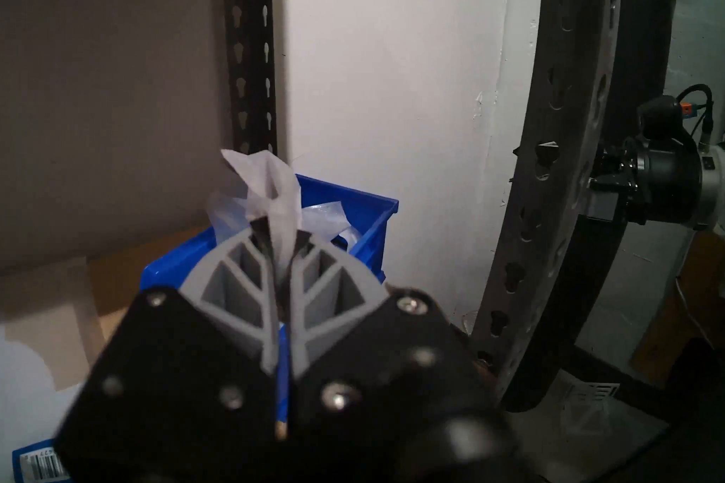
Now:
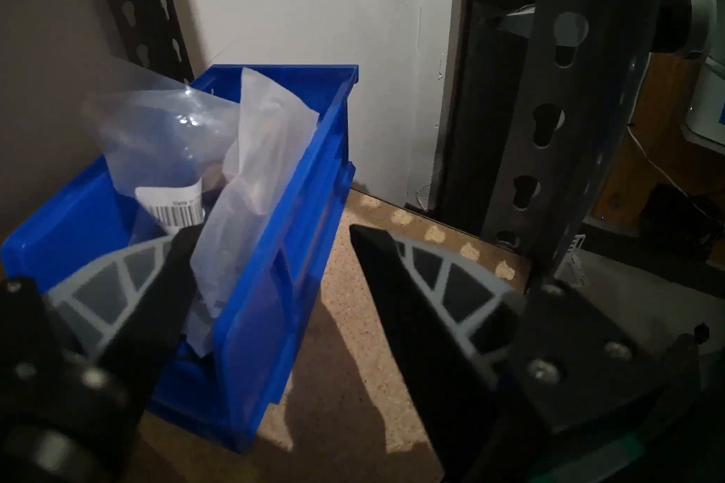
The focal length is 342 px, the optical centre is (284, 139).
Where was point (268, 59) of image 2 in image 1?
[339, 166]
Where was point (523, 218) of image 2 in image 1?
[495, 343]
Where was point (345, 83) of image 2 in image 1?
[386, 212]
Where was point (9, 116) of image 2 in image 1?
[141, 173]
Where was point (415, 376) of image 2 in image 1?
on the gripper
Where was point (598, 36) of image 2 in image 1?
[548, 226]
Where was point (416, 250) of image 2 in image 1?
on the gripper
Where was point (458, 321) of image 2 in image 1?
on the gripper
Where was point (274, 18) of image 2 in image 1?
[350, 134]
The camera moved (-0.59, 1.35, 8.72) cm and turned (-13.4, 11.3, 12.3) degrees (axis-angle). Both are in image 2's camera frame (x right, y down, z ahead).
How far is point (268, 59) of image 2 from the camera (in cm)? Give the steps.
Same point in image 1: (339, 166)
Lens distortion: small
Corrected for the turn = (339, 166) rotated by (13.4, -11.3, -12.3) degrees = (267, 81)
Disparity in y = 81 - 59 = 22 px
Pixels from centre = 81 - 139 = -58 px
Depth = (focal length * move down - pixels from centre * move ahead) / disparity = (342 * 1.35 - (-58) * 8.72) / 22 = (461.7 - (-505.76)) / 22 = 967.46 / 22 = 44.0 cm
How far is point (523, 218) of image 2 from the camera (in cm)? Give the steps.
Same point in image 1: (495, 343)
Lens distortion: too large to triangulate
Depth by eye ≈ 16.1 cm
